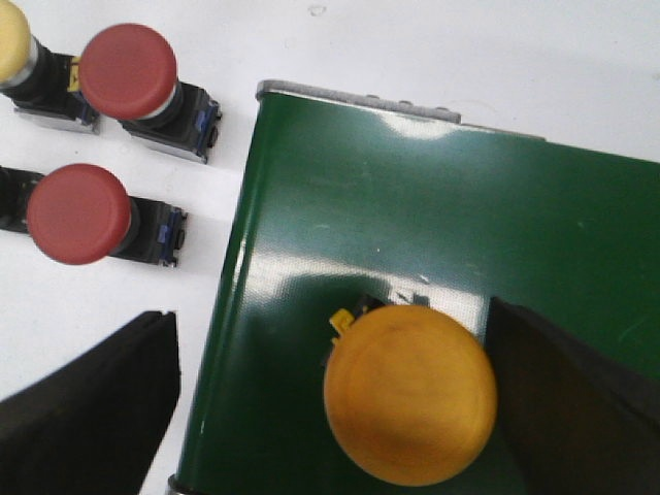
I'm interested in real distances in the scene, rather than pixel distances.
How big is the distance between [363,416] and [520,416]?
32mm

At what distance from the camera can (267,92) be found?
19.9 centimetres

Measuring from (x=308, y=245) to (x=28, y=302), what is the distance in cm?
16.5

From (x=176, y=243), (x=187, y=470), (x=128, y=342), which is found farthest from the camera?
(x=176, y=243)

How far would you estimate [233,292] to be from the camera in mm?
192

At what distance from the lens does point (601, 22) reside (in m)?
0.270

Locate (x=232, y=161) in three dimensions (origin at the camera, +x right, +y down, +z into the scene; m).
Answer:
(-0.052, -0.033, 0.267)

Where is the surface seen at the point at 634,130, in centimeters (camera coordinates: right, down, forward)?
(15.6, -4.8, 26.2)

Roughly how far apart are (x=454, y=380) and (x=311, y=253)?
91 millimetres

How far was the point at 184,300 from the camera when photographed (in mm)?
258

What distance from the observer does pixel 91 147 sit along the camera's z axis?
269 millimetres

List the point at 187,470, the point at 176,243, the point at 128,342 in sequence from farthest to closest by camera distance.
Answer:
the point at 176,243 > the point at 187,470 > the point at 128,342

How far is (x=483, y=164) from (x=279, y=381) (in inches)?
4.36

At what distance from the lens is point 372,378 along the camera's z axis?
0.111 meters

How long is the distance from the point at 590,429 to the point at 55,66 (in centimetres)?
24.7

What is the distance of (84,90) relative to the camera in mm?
195

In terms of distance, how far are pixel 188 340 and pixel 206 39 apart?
0.160 meters

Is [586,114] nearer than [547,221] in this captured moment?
No

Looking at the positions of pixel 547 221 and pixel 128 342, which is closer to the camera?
pixel 128 342

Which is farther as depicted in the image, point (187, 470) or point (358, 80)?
point (358, 80)

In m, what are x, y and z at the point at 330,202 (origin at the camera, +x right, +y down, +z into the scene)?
(0.000, -0.008, 0.194)

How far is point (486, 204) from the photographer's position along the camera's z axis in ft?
0.625

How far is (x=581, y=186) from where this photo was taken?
7.46 inches
